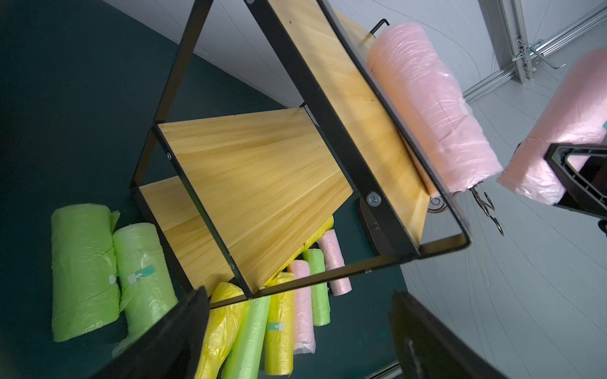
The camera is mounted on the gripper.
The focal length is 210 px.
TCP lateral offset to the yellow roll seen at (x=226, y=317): Left: 10.5 cm
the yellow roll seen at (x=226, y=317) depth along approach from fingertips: 12.6 cm
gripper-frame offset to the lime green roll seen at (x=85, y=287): Left: 23.2 cm, down: 10.9 cm, forward: 9.4 cm
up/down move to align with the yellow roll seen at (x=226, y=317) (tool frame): Down: 20.8 cm
